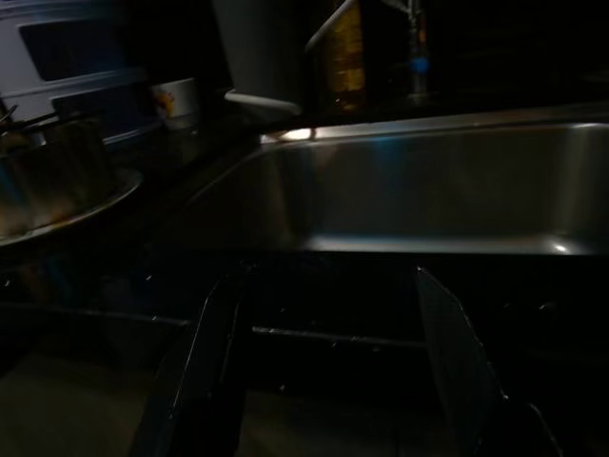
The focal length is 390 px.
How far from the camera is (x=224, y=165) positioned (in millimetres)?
535

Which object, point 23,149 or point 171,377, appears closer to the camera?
point 171,377

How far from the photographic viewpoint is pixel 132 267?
24.5cm

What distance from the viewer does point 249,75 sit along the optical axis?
577 millimetres

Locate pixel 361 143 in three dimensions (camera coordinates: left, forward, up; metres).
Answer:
(-0.082, 0.556, 0.111)

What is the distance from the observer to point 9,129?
0.35 metres

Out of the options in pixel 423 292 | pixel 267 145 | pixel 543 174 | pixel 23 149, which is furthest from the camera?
pixel 267 145

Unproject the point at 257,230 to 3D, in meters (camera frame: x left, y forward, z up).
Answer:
(0.071, 0.574, -0.017)

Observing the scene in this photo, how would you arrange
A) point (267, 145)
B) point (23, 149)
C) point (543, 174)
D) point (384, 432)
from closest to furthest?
point (384, 432) → point (23, 149) → point (543, 174) → point (267, 145)

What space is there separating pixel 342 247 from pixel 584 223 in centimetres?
33.0

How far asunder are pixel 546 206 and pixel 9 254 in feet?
1.96

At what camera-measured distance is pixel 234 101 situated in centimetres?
59.3

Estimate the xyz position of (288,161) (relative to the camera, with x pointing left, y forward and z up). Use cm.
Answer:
(2.5, 59.9, 9.1)

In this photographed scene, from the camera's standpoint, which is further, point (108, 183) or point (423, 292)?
point (108, 183)

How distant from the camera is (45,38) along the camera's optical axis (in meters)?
0.56

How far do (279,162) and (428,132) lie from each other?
226mm

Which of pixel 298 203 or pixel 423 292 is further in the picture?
pixel 298 203

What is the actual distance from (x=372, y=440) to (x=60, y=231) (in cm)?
29.0

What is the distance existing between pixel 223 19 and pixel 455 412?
1.959ft

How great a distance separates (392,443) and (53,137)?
14.19 inches

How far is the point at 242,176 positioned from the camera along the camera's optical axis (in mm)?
556

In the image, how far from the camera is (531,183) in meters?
0.51

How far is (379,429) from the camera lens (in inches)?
7.73
